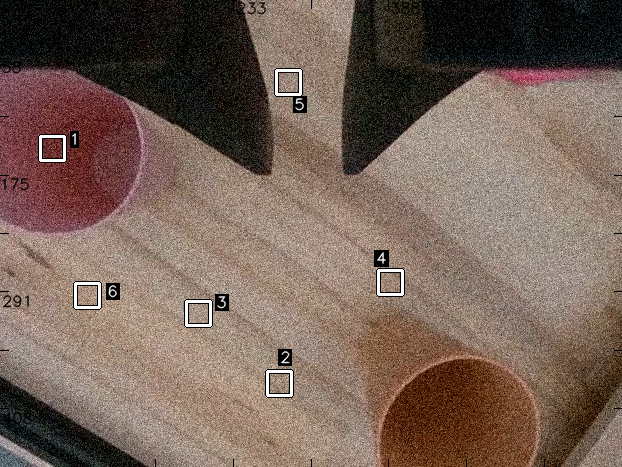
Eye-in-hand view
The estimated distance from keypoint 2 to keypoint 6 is 15.4 centimetres.
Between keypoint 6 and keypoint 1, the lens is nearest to keypoint 1.
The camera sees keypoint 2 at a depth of 32.6 centimetres.
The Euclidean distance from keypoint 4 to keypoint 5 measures 16.8 centimetres.
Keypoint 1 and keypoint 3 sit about 14.3 centimetres from each other.
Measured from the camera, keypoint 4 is 32.4 centimetres away.
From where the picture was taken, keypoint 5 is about 30.7 centimetres away.
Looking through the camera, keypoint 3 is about 31.7 centimetres away.
